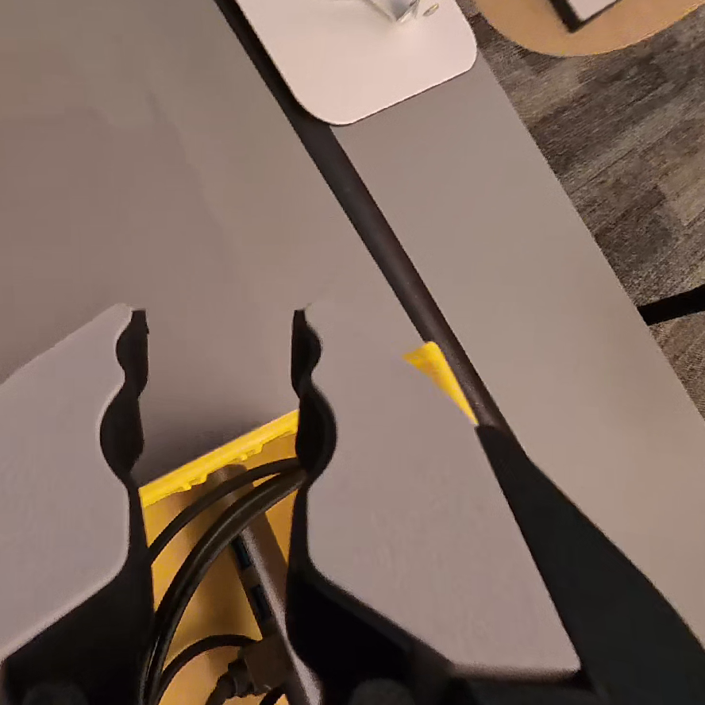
Input: distance camera the spot at (305, 421)
Output: 10.5 centimeters or so.
Input: In this image, is the slim grey hub at (269, 568) over 60 centimeters away from the camera? Yes or no?
Output: No.
Input: Camera-to-spot at (455, 202) range?
Output: The camera is 42.1 centimeters from the spot at (455, 202).
Input: How far from the camera would you say the spot at (120, 194) is?
Output: Approximately 29.5 centimeters.
Input: please estimate depth for the spot at (407, 206)
Output: Approximately 39.8 centimeters.
Input: Report the depth value at the spot at (79, 459).
Output: I'd estimate 8.3 centimeters.
Input: Give me the direct distance from the spot at (160, 634) to the slim grey hub at (269, 568).
Output: ~4.9 centimeters
